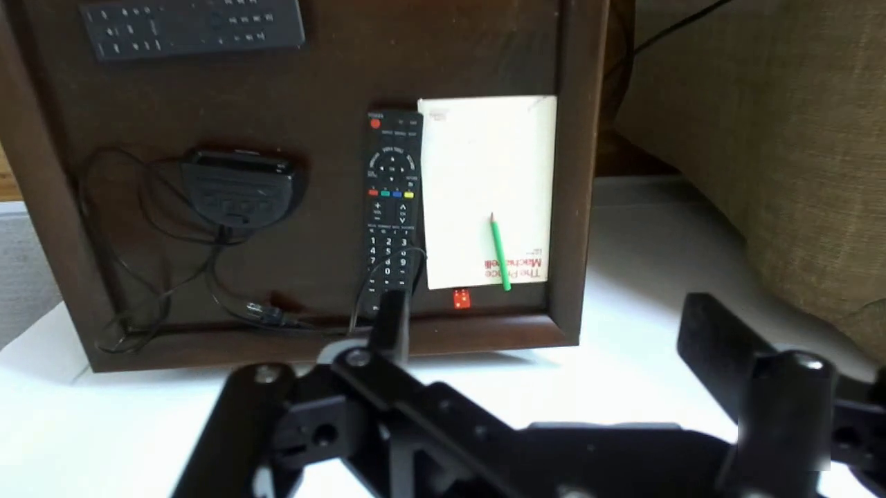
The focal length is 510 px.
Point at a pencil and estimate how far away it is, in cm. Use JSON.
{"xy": [500, 256], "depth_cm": 50.8}
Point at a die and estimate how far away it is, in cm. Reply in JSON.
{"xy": [461, 299], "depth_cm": 53.1}
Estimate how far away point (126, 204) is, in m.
0.483
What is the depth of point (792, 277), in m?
0.570
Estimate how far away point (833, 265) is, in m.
0.528
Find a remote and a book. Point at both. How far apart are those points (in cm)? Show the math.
Remote: pixel (194, 30), depth ≈ 40.7 cm
Book: pixel (482, 165), depth ≈ 47.9 cm
Gap in the image plane ≈ 25.4 cm
Depth gap = 47.9 - 40.7 = 7.2 cm
Straight-line distance = sqrt(gap in the image plane^2 + depth gap^2) = sqrt(25.4^2 + 7.2^2) = 26.4 cm
